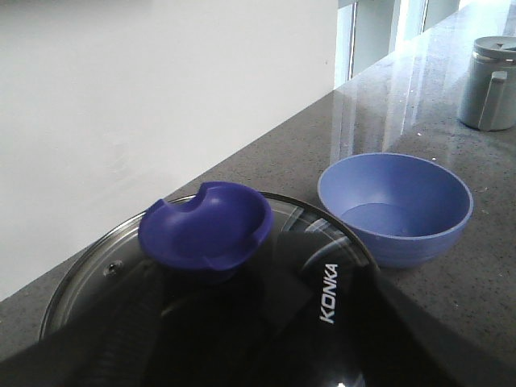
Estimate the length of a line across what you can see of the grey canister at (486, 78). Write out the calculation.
True size ≈ 14.2 cm
Endpoints: (486, 37), (486, 131)
Size in the image = 131 − 37 = 94 px
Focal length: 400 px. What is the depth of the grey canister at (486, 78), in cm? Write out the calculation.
Distance = focal length × true size / size in the image = 400 × 14.2 / 94 = 60.4 cm
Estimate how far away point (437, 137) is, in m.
0.62
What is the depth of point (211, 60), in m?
0.51
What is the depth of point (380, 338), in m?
0.08
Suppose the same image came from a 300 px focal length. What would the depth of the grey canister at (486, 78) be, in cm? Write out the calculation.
Distance = focal length × true size / size in the image = 300 × 14.2 / 94 = 45.3 cm
